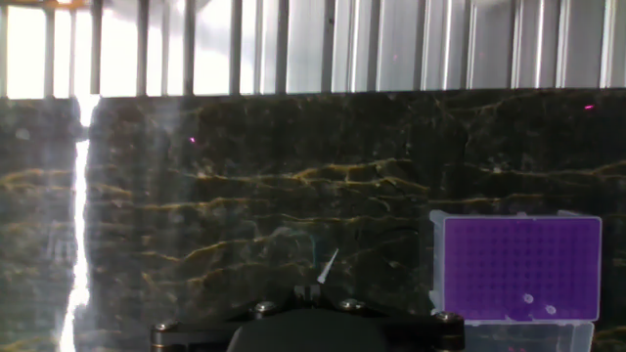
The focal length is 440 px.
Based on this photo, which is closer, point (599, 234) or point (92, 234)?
point (599, 234)

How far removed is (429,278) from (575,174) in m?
0.151

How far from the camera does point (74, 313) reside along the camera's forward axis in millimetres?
382

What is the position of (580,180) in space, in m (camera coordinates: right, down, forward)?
(0.224, 0.007, 0.376)

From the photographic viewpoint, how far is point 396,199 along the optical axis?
0.377 meters

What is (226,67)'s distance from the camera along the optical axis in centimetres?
37.4

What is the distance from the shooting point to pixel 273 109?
1.226 ft

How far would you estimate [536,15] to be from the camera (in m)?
0.372

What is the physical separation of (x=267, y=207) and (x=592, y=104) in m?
0.288

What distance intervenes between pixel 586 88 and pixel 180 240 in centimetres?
36.6

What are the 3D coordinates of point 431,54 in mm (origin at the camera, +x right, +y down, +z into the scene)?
(98, -99, 374)

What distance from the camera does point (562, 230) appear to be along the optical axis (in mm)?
333

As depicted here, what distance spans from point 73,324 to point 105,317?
0.028m

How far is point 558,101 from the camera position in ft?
1.226

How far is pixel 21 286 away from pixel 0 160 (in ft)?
0.356

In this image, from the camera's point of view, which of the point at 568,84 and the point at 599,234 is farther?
the point at 568,84

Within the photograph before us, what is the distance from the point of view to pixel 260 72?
374mm

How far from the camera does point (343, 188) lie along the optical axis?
1.234 feet

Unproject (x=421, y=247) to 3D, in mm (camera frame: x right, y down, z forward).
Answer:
(90, 65, 378)

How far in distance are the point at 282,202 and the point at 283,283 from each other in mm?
69

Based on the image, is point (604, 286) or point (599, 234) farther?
point (604, 286)
